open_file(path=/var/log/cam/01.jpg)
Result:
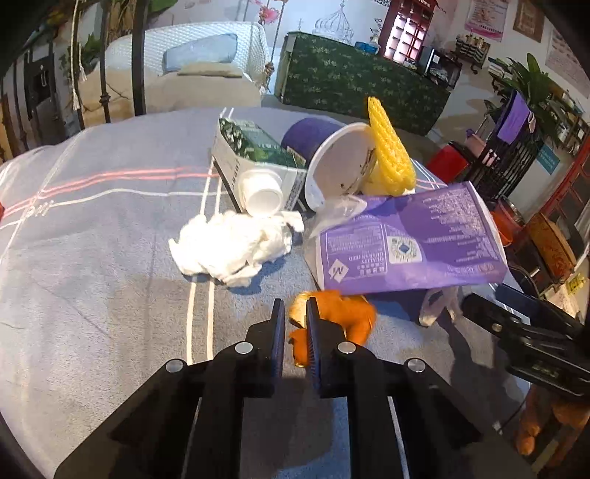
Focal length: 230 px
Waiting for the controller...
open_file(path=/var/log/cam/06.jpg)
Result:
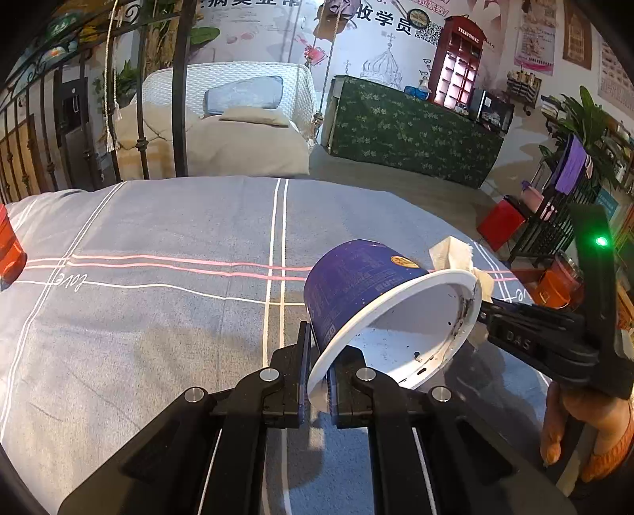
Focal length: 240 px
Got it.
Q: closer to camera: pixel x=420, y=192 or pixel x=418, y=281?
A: pixel x=418, y=281
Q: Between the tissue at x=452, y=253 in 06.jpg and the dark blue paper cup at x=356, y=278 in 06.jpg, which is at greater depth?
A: tissue
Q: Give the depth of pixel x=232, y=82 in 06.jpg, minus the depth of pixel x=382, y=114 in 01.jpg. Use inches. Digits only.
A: 38.2
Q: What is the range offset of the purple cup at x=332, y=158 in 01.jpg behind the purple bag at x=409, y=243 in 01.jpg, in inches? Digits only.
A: 1.2
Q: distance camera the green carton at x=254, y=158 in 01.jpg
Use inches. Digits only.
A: 5.9
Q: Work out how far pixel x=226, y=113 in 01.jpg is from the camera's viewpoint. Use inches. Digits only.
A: 12.9
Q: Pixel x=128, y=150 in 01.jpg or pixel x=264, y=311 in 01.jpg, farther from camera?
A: pixel x=128, y=150 in 01.jpg
